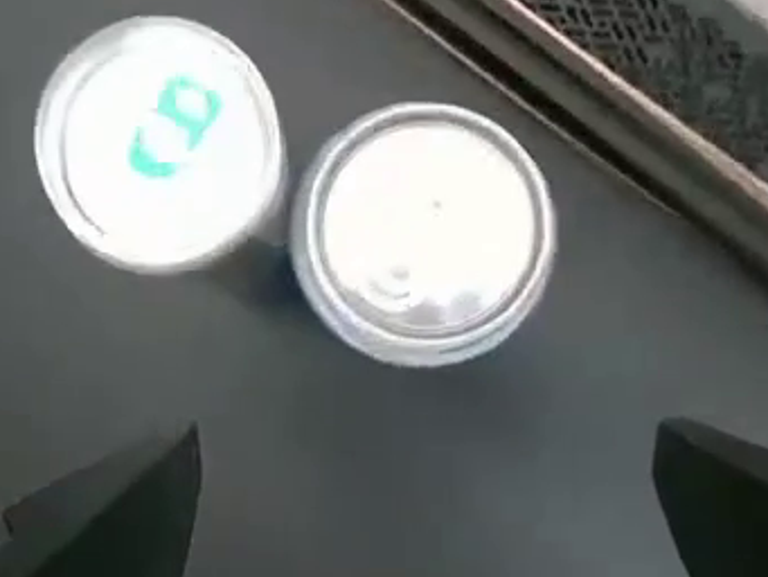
Operator: In the approach direction, what's the distance between the fingertips and the plain silver can at (422, 233)?
Robot: Approx. 6.9 centimetres.
Operator: Relative to my fingertips, how far to the side is the blue-tabbed can at (158, 147)?
Robot: 5.4 centimetres left.
Operator: To get the plain silver can at (422, 233) straight ahead of the gripper, up or down in its camera view?
Robot: Up.
